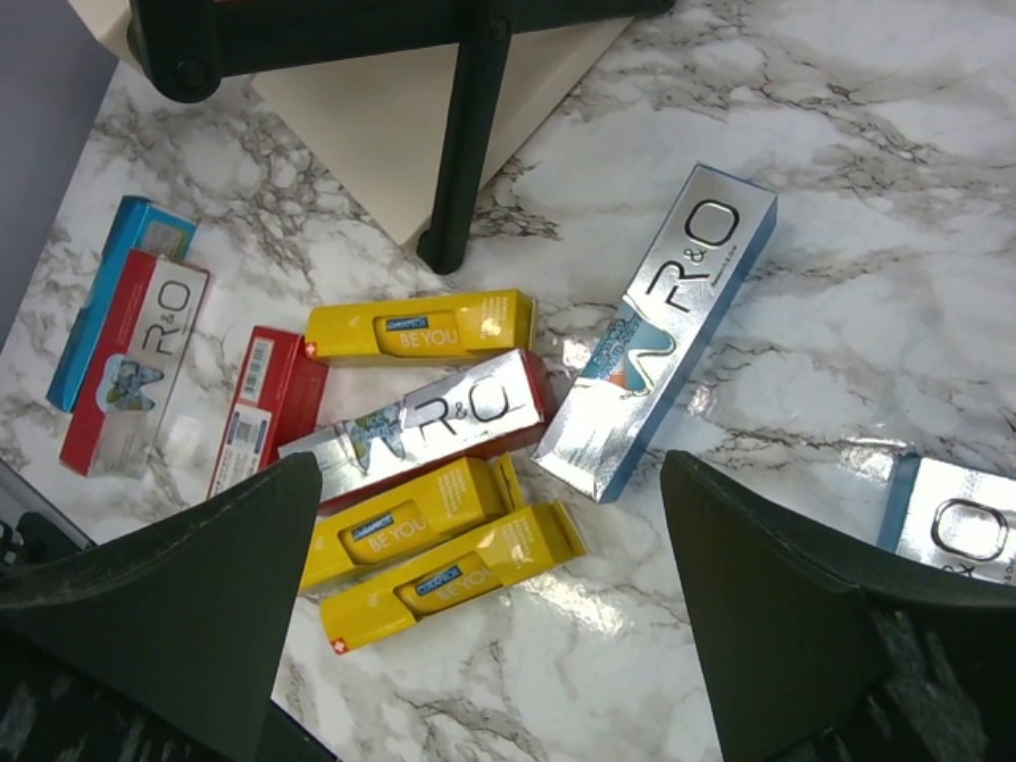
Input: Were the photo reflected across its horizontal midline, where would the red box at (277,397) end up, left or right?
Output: left
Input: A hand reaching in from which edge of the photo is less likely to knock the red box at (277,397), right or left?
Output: right
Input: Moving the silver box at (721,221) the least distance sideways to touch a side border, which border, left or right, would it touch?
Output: right
